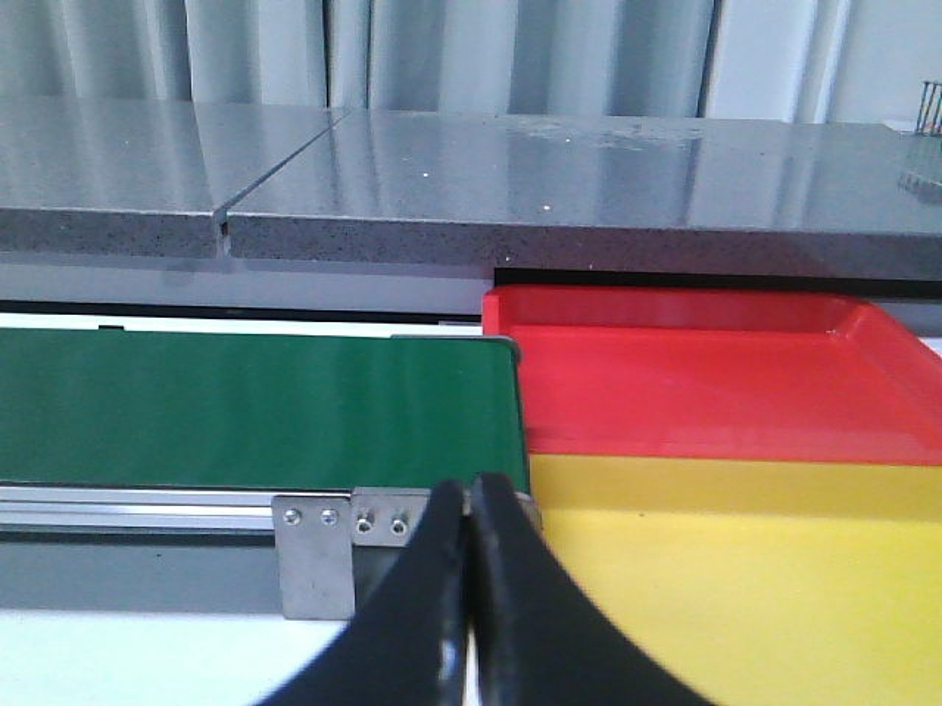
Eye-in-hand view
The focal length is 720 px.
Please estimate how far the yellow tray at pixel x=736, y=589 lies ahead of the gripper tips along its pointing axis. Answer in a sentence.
The yellow tray at pixel x=736, y=589 lies ahead of the gripper tips, along the gripper axis, by 7 inches.
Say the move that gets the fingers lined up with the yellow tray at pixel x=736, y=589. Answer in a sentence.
The end effector points straight at the yellow tray at pixel x=736, y=589 after shifting 5 inches right and 7 inches down.
